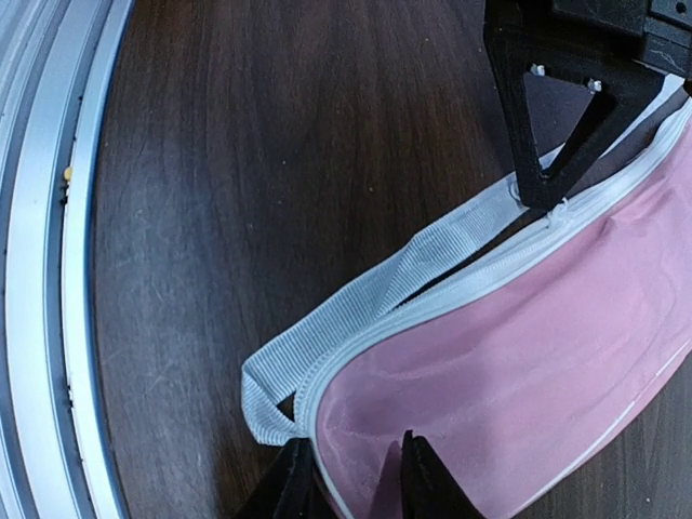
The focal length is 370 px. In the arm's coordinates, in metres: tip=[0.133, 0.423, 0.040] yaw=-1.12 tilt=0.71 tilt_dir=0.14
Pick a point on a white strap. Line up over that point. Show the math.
White strap: pixel (275, 372)
Spot straight below the gripper: (339, 436)
Gap right in the image ≈ -0.021 m
Gap up in the image ≈ 0.023 m
Image right, in the arm's axes = (cos(yaw), sin(yaw)) = (cos(-1.12), sin(-1.12)) = (0.436, -0.900)
Image up, in the arm's axes = (-sin(yaw), cos(yaw)) = (0.900, 0.436)
Move = gap right * image right + gap up * image up = -0.021 * (0.436, -0.900) + 0.023 * (0.900, 0.436) = (0.012, 0.029) m
New position = tip + move = (0.133, 0.423) + (0.012, 0.029) = (0.145, 0.452) m
Length of the move = sqrt(0.012^2 + 0.029^2) = 0.031 m
Already lined up (within 0.02 m)? 0.031 >= 0.02, so no
